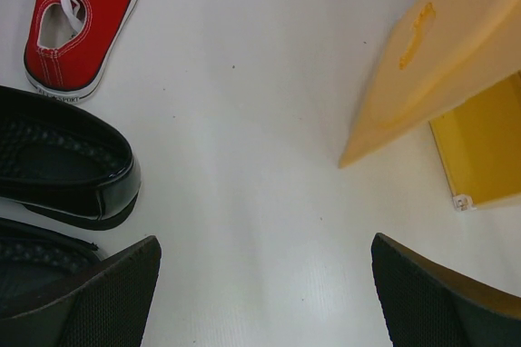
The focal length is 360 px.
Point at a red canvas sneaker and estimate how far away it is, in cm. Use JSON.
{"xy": [81, 14], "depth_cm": 33.6}
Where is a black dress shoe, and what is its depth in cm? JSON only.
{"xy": [44, 154], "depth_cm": 29.9}
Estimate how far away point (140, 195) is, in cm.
35.8
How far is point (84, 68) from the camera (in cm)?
32.7
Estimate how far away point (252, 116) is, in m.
0.444
